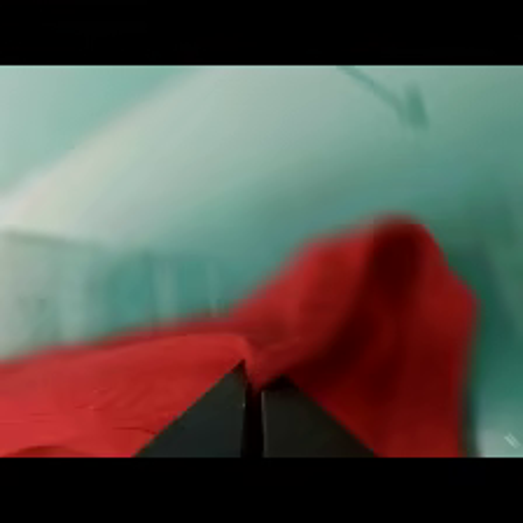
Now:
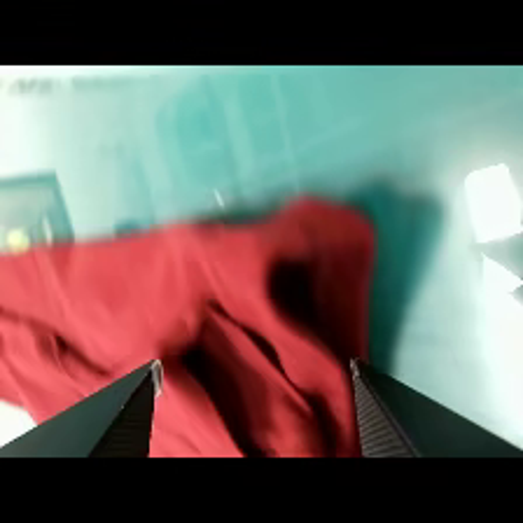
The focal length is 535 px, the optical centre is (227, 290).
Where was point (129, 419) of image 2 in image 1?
on the gripper
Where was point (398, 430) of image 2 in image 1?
on the gripper
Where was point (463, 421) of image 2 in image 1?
on the gripper
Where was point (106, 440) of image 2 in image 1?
on the gripper
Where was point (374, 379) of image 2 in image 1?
on the gripper
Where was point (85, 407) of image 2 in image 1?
on the gripper
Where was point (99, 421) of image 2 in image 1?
on the gripper
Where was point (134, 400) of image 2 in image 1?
on the gripper
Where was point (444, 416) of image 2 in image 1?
on the gripper
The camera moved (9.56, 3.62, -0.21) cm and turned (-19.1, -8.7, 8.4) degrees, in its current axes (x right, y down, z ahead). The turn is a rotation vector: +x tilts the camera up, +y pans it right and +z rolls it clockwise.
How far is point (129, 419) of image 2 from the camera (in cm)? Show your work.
Match in image 1: it moves with the camera, so can't triangulate
Estimated depth: about 13.8 cm
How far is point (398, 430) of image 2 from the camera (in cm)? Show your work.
Match in image 1: it moves with the camera, so can't triangulate
Estimated depth: about 12.7 cm
